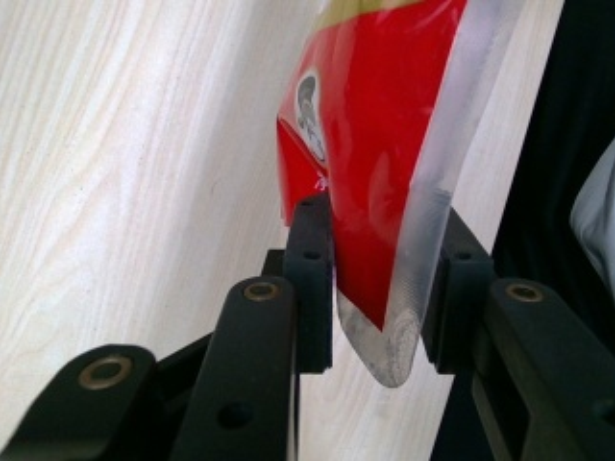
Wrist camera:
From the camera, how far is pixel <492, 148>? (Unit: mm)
~264 millimetres
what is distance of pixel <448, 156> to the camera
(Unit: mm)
~67 millimetres
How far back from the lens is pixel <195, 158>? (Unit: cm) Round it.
~26 centimetres
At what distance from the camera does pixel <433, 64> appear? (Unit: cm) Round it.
~6 centimetres
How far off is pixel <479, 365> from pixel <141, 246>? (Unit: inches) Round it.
~9 inches
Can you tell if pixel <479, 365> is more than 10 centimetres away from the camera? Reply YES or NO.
NO
